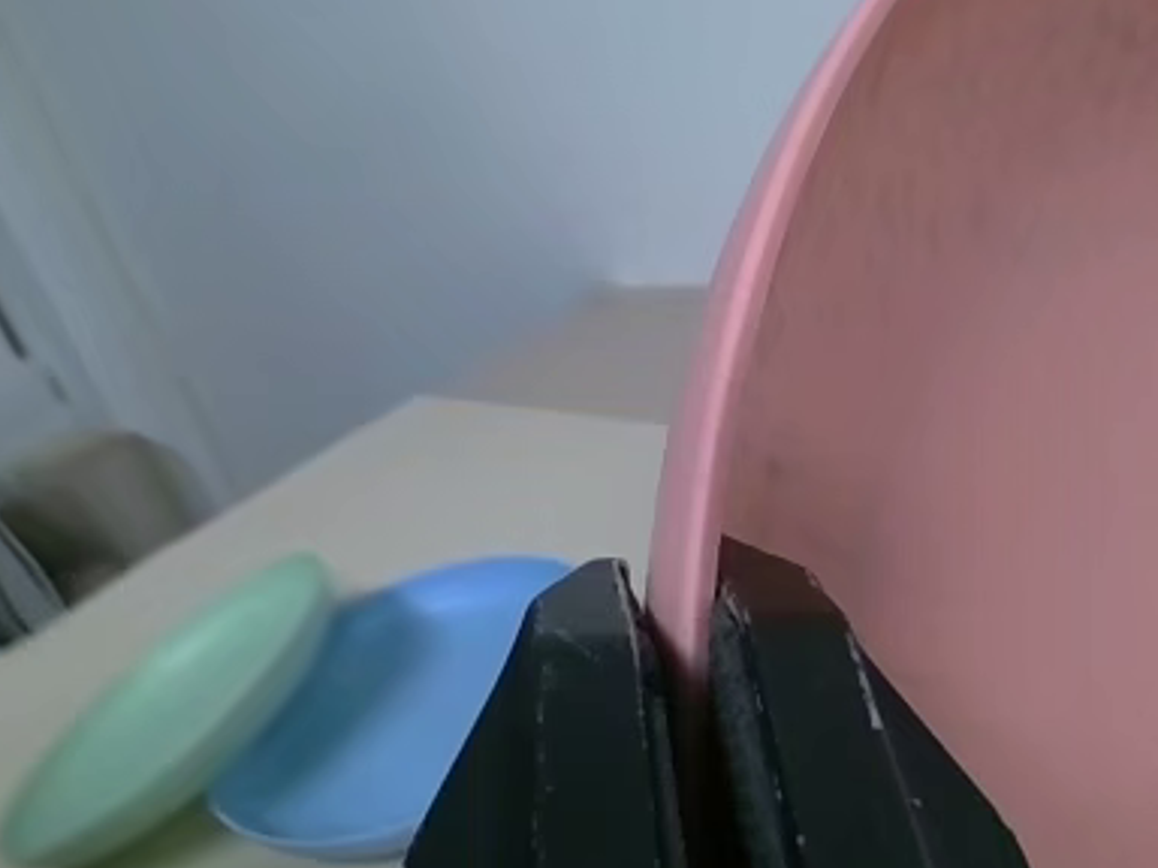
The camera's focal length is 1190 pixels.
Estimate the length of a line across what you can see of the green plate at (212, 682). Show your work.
Actual size ≈ 18.4 cm
Edges: (29, 866), (326, 570)
Size in the image = √((326 - 29)² + (866 - 570)²) = 419 px
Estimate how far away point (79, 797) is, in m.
0.557
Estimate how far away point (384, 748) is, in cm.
50.9
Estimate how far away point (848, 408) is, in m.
0.114
